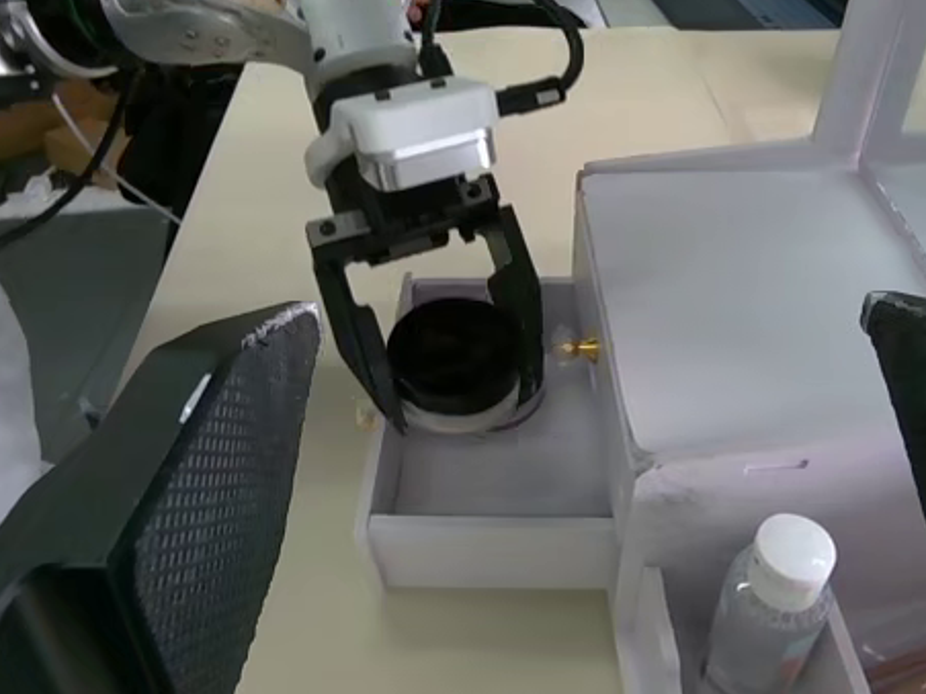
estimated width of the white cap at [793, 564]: 2.2 centimetres
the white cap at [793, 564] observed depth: 23.6 centimetres
